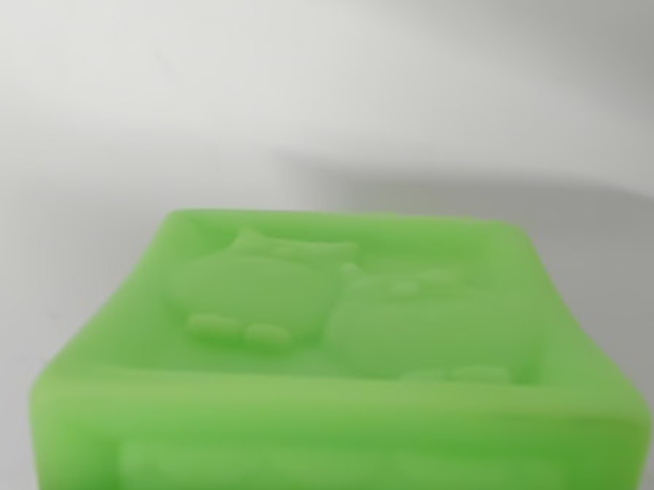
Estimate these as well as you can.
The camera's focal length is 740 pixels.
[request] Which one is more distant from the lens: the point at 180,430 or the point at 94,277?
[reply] point at 94,277
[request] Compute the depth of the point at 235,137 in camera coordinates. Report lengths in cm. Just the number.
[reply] 14.3
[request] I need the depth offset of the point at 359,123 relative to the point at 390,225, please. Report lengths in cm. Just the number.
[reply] 4.3
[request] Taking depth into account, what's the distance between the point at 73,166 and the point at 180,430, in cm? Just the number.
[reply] 9.1
